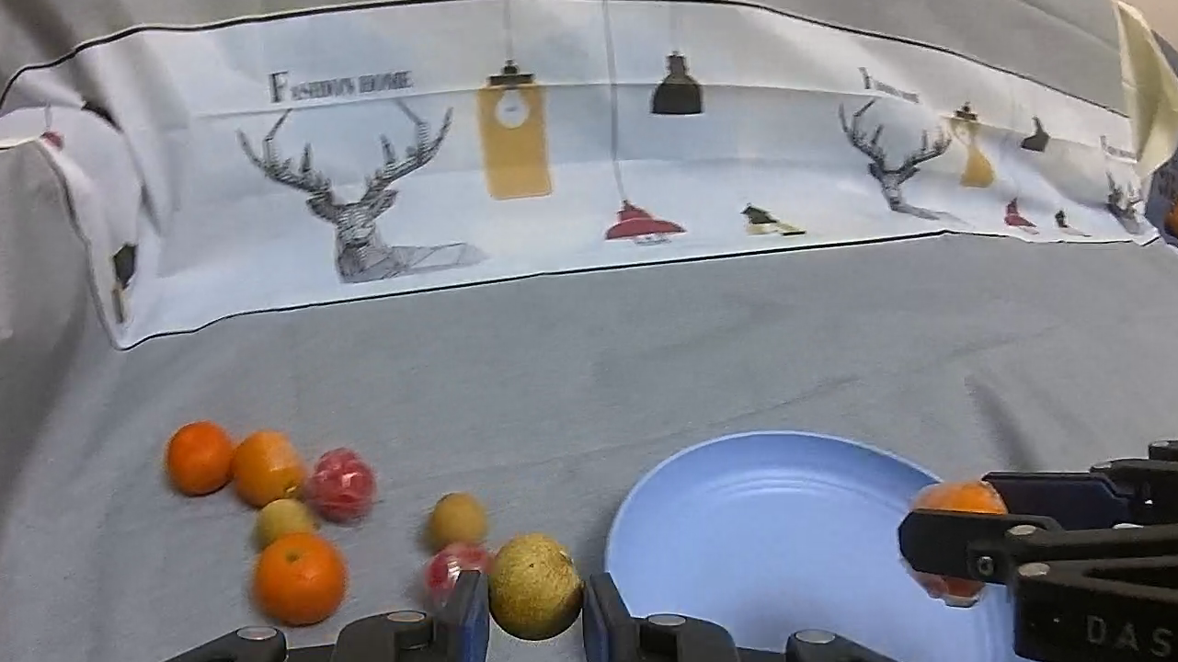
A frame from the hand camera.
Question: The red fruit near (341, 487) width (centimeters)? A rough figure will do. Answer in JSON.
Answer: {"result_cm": 3}

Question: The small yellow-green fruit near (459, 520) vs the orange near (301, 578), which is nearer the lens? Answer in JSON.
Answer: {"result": "orange"}

